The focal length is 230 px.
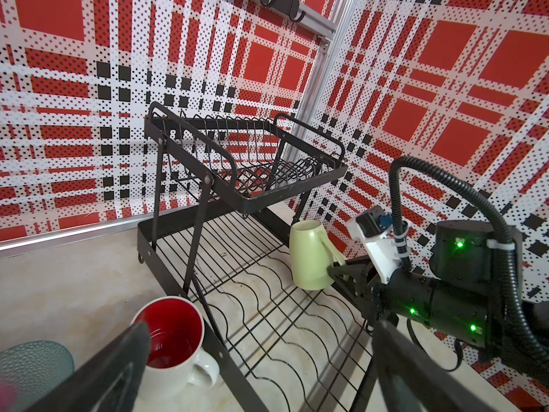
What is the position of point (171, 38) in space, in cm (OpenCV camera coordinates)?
(-18.0, -27.3, 38.8)

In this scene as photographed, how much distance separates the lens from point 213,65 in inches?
18.30

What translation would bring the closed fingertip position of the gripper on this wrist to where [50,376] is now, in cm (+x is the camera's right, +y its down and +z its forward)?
(-21.9, 11.1, 12.2)

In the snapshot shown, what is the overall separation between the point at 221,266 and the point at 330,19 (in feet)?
2.040

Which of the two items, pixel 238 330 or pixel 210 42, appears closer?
pixel 238 330

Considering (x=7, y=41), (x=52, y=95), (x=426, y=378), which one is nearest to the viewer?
(x=426, y=378)

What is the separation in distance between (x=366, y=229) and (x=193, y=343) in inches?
10.87

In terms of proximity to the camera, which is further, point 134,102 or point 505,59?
point 505,59

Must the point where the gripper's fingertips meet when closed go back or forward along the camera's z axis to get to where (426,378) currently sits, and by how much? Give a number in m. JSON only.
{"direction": "back", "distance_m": 0.028}

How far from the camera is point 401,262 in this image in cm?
34.0

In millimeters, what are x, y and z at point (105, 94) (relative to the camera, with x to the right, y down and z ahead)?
(-287, -177, 370)

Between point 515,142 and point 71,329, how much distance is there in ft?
2.524

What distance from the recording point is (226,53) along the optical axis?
18.43 inches

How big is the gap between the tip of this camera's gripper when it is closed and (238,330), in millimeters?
317

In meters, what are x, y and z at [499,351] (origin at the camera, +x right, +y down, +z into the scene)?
(0.232, 0.141, 0.257)

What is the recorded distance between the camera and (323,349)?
0.400 m

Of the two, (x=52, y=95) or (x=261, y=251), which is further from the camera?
(x=261, y=251)

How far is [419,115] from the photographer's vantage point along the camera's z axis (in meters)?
0.531

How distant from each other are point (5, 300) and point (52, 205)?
0.568 feet

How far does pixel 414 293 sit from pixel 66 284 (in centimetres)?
50.2

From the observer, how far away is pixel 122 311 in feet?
1.105

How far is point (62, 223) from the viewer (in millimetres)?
432

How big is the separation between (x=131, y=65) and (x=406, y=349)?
19.22 inches

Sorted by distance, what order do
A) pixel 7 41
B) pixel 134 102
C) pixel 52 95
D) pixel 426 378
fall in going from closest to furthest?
pixel 426 378 → pixel 7 41 → pixel 52 95 → pixel 134 102

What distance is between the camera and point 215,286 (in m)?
0.423

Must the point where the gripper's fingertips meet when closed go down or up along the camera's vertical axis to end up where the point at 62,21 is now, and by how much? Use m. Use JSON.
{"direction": "up", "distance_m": 0.284}

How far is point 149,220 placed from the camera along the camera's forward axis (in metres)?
0.403
